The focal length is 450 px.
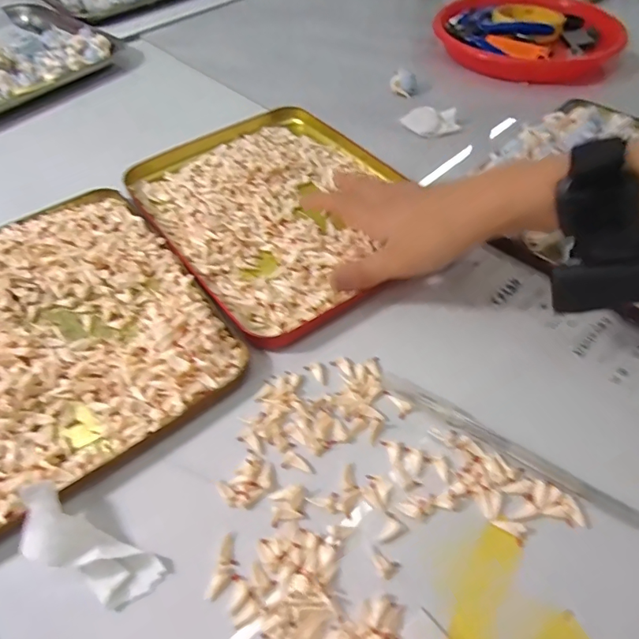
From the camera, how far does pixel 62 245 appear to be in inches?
13.82

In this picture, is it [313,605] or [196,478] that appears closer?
[313,605]

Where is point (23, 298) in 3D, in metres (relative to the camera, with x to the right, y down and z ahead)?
(-0.220, -0.016, 0.334)

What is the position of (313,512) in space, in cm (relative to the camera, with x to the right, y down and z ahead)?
(-0.3, 10.5, 24.5)

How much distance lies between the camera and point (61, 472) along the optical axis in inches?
9.79

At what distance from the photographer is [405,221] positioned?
29.4 cm

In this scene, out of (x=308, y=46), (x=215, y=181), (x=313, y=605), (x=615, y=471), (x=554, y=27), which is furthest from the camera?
(x=308, y=46)

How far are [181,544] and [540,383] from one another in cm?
23.6

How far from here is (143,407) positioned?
27.7 centimetres

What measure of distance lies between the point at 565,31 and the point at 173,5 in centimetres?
55.4

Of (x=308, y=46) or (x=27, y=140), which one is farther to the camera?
(x=308, y=46)

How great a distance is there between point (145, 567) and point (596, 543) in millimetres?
235

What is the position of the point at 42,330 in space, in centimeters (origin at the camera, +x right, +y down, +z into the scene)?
(-19.5, 0.7, 31.7)

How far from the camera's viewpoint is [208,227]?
360 millimetres

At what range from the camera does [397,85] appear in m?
0.497

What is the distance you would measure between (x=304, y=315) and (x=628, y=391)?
0.214 m

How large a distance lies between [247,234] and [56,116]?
12.92 inches

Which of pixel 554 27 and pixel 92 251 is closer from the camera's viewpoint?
pixel 92 251

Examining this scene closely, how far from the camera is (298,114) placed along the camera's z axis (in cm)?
47.3

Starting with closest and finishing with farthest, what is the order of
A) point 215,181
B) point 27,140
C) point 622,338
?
point 622,338 → point 215,181 → point 27,140

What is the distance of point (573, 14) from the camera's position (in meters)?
0.567

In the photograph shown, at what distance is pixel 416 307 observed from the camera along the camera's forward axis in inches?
12.90

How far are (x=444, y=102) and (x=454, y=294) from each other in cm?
27.4
